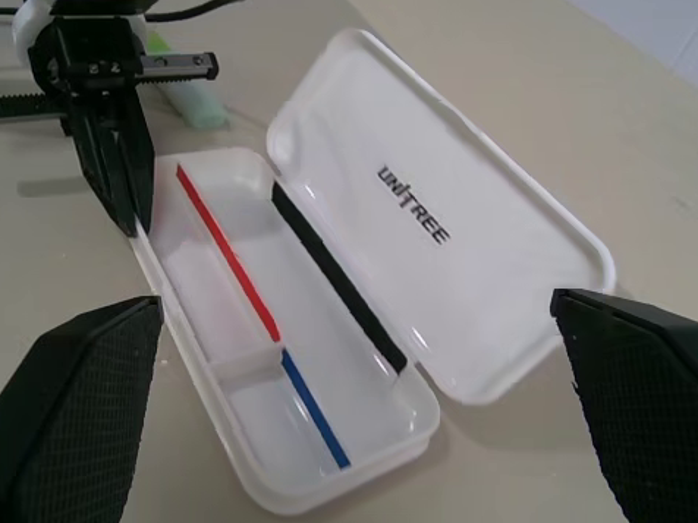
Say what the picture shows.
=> An open white plastic case with a lid marked "UNITREE" lies on a pale surface, with a black gripper at its edge and two dark gripper fingers in the foreground.
Estimate depth: the pale green marker at (x=186, y=93). In cm, please. Use a full sentence.
=> Along the camera's viewing axis, the pale green marker at (x=186, y=93) is 39.9 cm out.
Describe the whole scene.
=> An open, empty white plastic case with red, blue and black strips inside rests on a beige surface, its lid printed with "UNITREE". A black mechanical gripper reaches in from the upper left to the case's rim, and a pale green object lies behind it. Two dark, textured gripper fingers frame the view from the left and right.
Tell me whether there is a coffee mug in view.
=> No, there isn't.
Camera-to-point (x=423, y=270) range? In cm, please. Use a full sentence.
=> Point (x=423, y=270) lies at roughly 26.7 cm from the camera.
